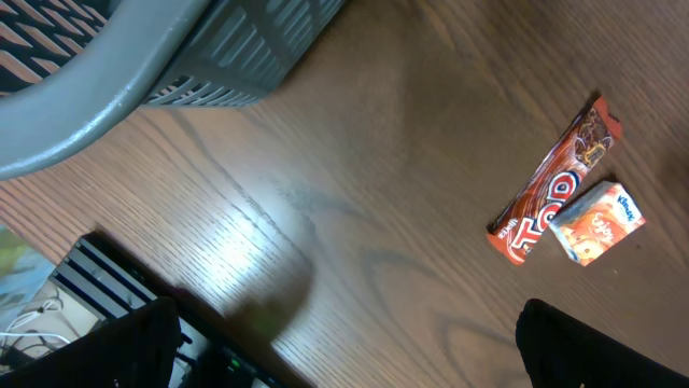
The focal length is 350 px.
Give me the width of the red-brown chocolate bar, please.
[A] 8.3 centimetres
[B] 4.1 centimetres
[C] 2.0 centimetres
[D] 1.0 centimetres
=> [B] 4.1 centimetres
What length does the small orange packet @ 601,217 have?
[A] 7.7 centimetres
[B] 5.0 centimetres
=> [A] 7.7 centimetres
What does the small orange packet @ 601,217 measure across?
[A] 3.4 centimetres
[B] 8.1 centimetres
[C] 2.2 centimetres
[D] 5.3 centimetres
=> [D] 5.3 centimetres
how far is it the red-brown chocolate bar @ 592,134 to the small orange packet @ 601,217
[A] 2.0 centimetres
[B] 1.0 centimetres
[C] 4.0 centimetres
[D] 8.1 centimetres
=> [D] 8.1 centimetres
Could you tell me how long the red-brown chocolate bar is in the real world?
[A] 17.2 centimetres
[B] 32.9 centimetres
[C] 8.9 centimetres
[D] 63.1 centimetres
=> [A] 17.2 centimetres
